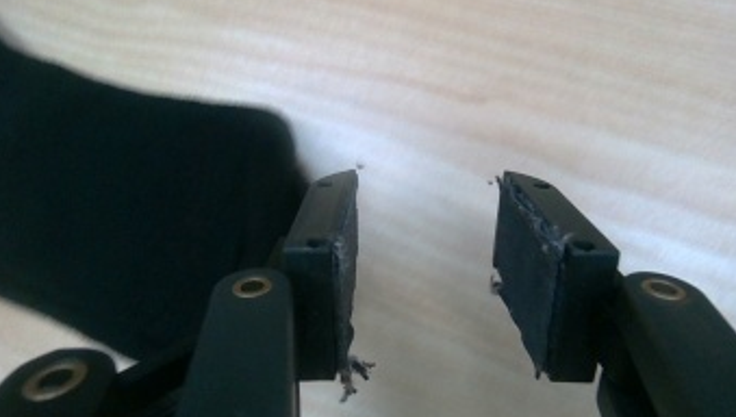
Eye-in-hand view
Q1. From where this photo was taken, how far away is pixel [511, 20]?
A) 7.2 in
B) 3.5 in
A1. A

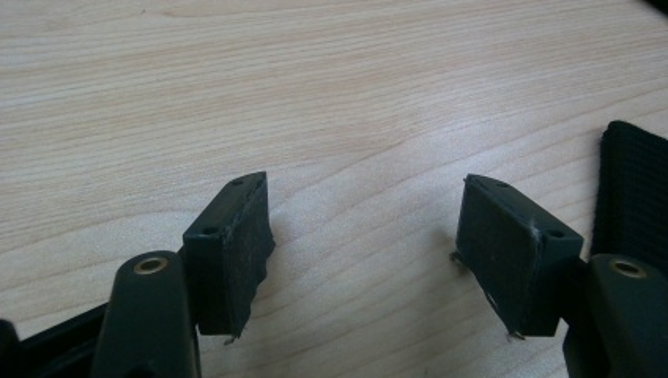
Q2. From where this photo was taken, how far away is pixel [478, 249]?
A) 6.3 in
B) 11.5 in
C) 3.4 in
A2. C

